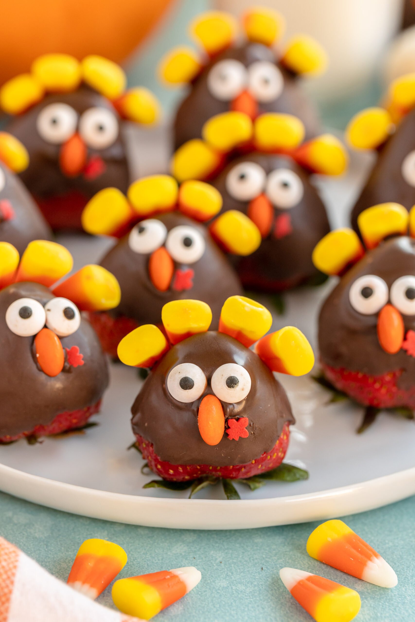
Input: What's the biggest dimension of the crown of candy corn feathers at pixel (232,324)? Give it in m.
Output: 0.045 m.
Input: Is the width of the chocolate covered strawberry turkey at pixel (213,391) above 0.022 m?
Output: Yes.
Input: Give me the depth of the strawberry at pixel (215,471). Give it in m.
Output: 0.285 m.
Input: depth of the candy corn at pixel (349,553)
Give it in m.
Output: 0.276 m.
Input: How wide does the hand have to open to take the chocolate coating at pixel (183,417)? Give it in m.
Output: 0.038 m.
Input: Estimate the camera's range to the green strawberry leaf at pixel (169,484). Give it in m.
Output: 0.291 m.
Input: What's the straight distance from the crown of candy corn feathers at pixel (232,324) over to the chocolate covered strawberry turkey at pixel (213,391)? Give it in m.
Output: 0.019 m.
